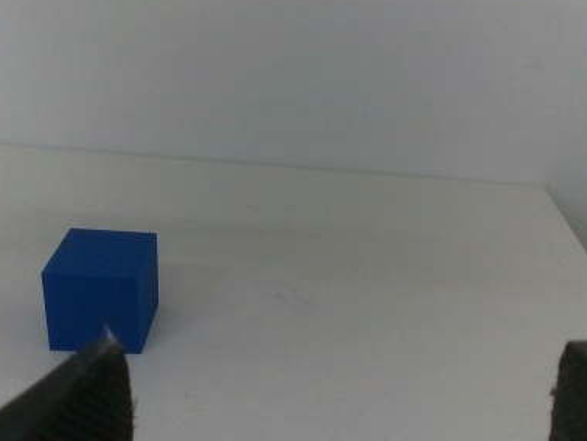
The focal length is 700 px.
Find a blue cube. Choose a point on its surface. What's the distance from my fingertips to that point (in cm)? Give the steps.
Where the fingertips would meet: at (342, 391), depth ≈ 11.9 cm
Blue cube: at (103, 288), depth ≈ 37.1 cm
Forward = object depth − fingertip depth = 37.1 − 11.9 = 25.2 cm
Right of the fingertips ≈ -11.1 cm
Down from the fingertips ≈ 1.3 cm
Distance = √(forward² + right² + down²) = √(25.2² + (-11.1)² + 1.3²) = 27.6 cm
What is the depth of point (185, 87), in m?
0.63
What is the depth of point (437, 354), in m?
0.41
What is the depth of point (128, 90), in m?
0.63
